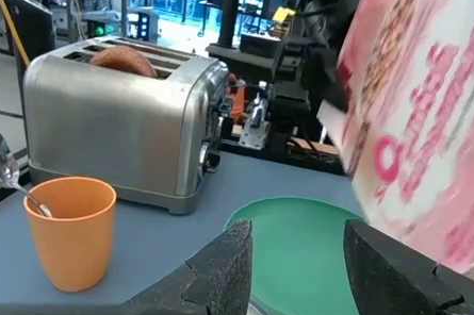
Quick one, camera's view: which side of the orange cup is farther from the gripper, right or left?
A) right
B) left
B
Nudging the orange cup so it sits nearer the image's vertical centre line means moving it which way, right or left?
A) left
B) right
B
